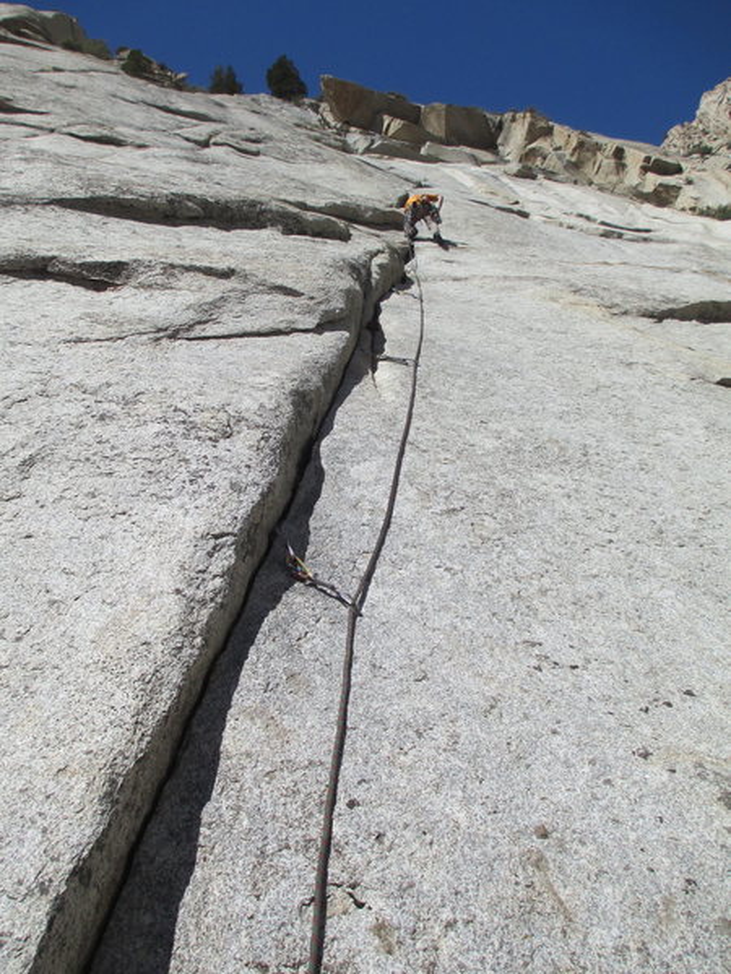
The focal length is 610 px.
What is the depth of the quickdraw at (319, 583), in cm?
247.1
